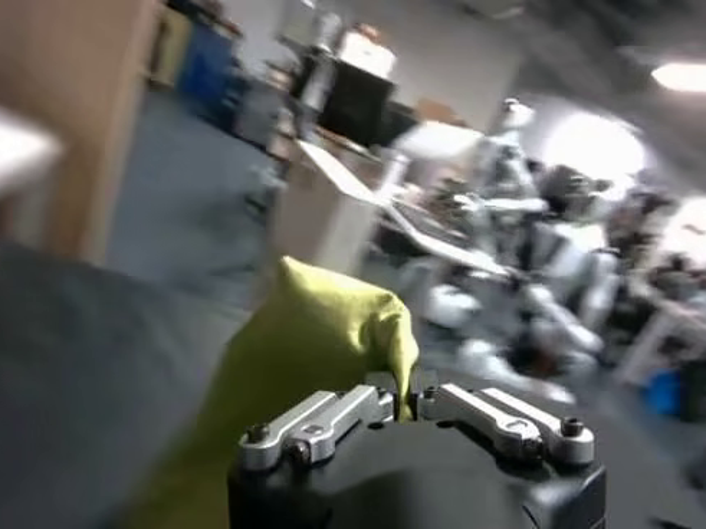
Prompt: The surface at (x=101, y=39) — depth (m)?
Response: about 1.059 meters

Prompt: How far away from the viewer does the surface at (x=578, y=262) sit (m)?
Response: about 2.112 meters

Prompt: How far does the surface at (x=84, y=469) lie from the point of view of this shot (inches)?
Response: about 14.8 inches

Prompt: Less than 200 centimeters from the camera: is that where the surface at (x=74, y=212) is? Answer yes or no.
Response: yes

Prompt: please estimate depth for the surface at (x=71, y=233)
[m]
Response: about 1.145 meters

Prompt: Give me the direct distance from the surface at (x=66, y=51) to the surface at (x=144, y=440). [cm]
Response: about 103.2 centimeters

